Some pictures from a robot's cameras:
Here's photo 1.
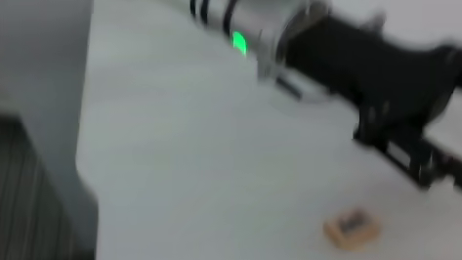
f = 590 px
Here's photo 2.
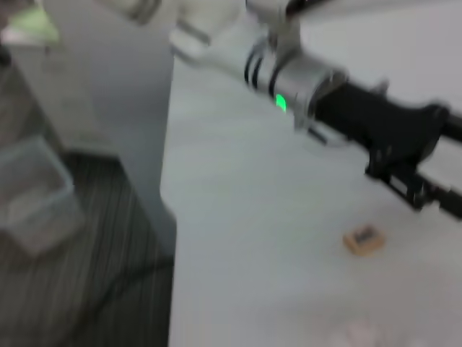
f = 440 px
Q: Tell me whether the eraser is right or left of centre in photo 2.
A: Right.
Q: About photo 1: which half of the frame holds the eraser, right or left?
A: Right.
